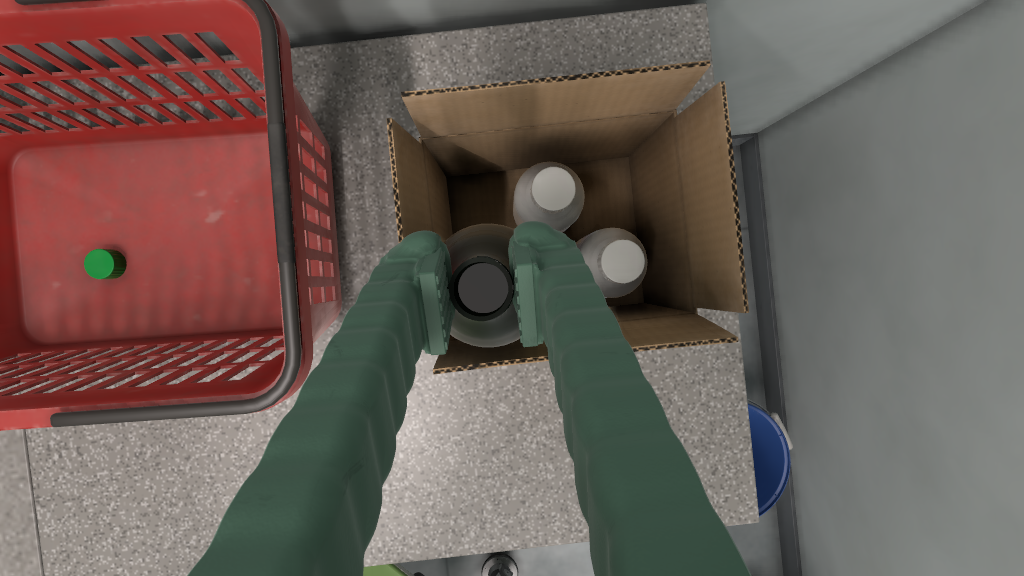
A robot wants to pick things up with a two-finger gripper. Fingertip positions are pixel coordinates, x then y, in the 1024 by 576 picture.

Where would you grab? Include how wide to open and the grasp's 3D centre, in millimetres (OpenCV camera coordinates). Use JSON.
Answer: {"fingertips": [[110, 239], [110, 288]], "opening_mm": 53, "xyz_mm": [-435, -26, 609]}

